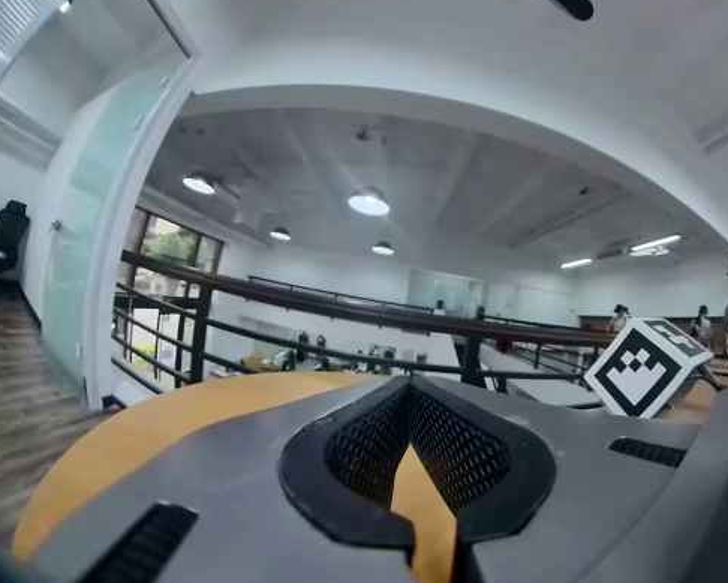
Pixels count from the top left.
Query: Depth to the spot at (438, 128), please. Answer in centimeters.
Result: I'd estimate 241.5 cm.
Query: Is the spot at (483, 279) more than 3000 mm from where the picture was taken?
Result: yes
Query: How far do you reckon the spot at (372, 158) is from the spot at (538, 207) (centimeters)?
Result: Somewhere around 335.5 cm.
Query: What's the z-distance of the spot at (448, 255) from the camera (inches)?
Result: About 221.2 in from the camera.
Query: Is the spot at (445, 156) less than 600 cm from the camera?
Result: yes
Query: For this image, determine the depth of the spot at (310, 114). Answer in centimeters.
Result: Roughly 260.0 cm from the viewpoint.
